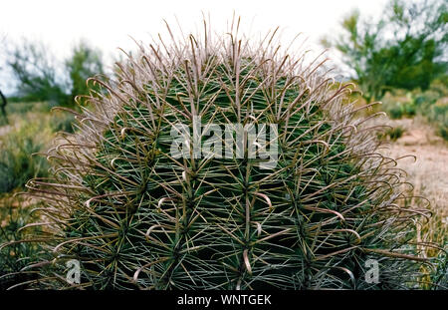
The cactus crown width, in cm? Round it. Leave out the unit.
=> 48
